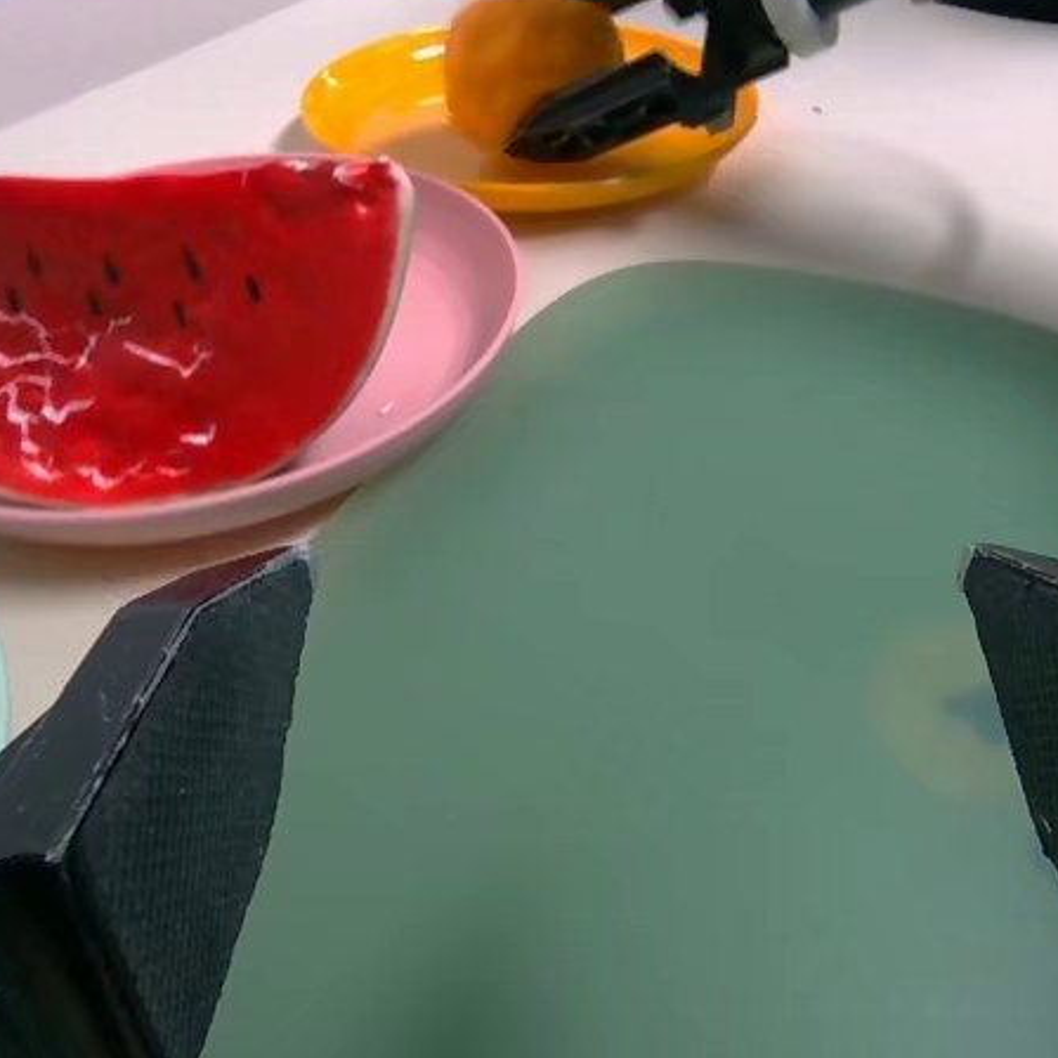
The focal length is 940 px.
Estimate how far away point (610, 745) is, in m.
0.186
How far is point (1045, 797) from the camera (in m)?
0.087
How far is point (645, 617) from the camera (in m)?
0.211
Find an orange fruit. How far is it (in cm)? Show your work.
Position in the image: (520, 43)
Endpoints: (447, 105), (586, 3)
Span in pixels = √((586 − 447)² + (105 − 3)²) = 172 px
True span ≈ 6.7 cm
Depth = focal length × true span ÷ span in pixels = 940 × 6.7 ÷ 172 = 36.6 cm
